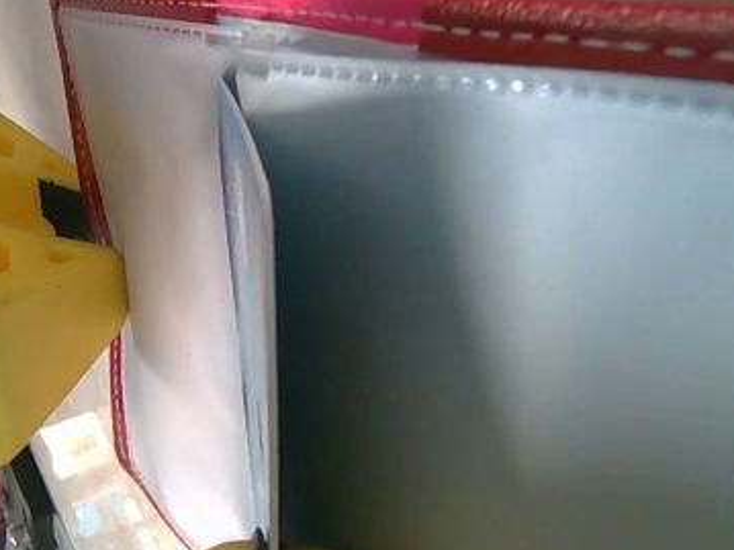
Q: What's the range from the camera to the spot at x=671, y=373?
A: ~2.4 inches
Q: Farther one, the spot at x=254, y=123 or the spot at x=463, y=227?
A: The spot at x=254, y=123
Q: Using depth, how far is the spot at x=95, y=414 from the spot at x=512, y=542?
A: ~6.6 inches
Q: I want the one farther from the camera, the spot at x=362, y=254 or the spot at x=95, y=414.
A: The spot at x=95, y=414
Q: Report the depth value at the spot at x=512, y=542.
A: ~3.0 inches
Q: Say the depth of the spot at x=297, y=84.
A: ~3.4 inches
